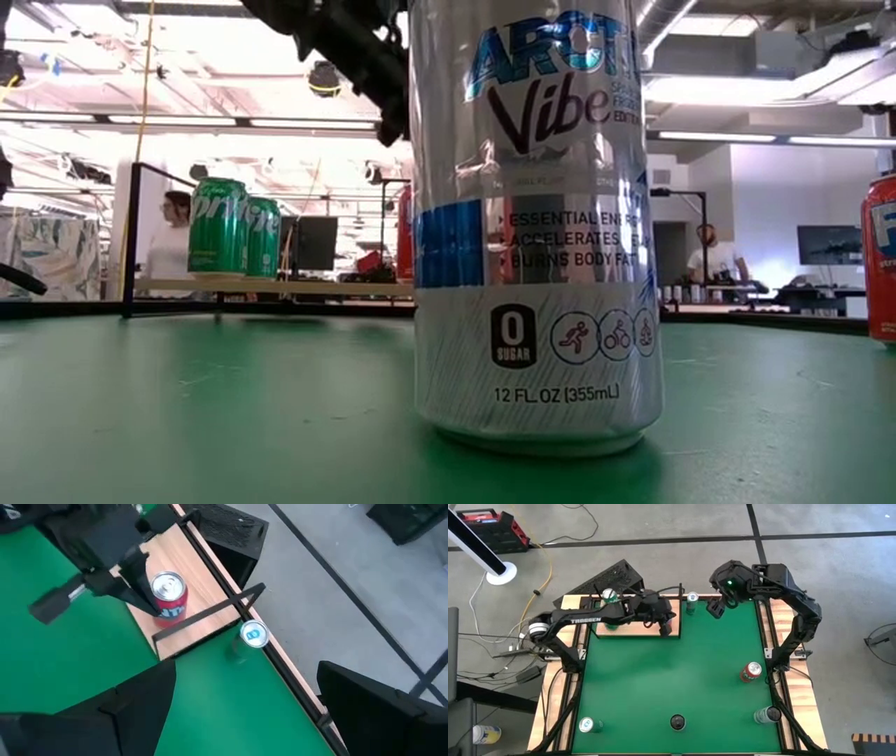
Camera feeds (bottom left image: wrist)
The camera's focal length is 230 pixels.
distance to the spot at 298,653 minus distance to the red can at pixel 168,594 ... 1.138m
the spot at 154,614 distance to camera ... 0.298m
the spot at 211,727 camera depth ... 0.452m
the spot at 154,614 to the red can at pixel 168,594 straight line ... 0.063m
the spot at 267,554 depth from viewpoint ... 1.748m
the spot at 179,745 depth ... 0.429m
